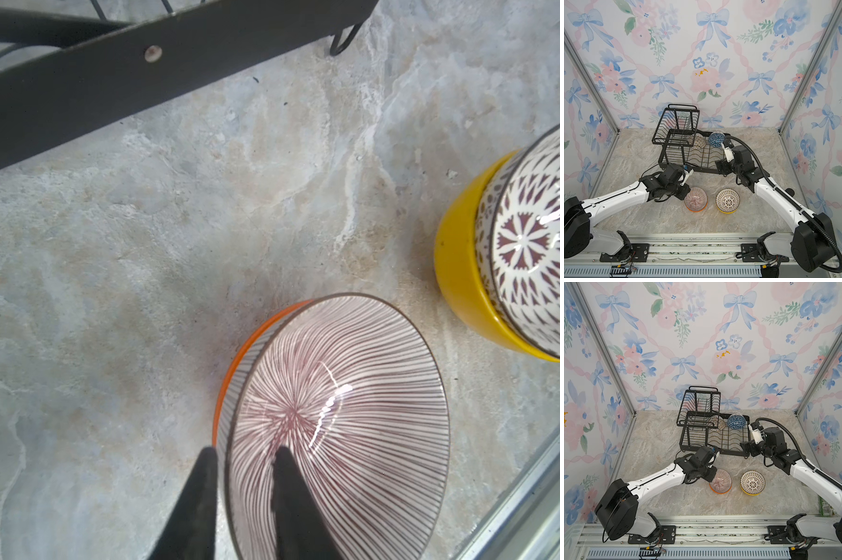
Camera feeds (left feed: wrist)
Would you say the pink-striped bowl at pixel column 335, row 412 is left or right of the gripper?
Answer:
right
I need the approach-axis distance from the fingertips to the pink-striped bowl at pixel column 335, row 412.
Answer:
around 5.8 centimeters
